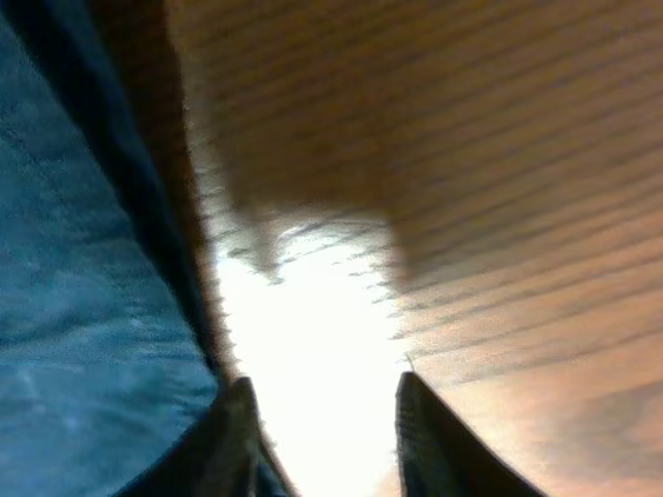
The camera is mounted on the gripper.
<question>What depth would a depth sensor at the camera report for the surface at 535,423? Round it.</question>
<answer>approximately 5 in</answer>
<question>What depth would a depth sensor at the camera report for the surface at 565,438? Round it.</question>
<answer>approximately 5 in</answer>
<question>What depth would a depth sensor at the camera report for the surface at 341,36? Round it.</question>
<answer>approximately 4 in</answer>
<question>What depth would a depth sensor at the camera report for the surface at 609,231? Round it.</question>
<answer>approximately 4 in</answer>
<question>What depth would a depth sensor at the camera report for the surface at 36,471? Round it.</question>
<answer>approximately 5 in</answer>
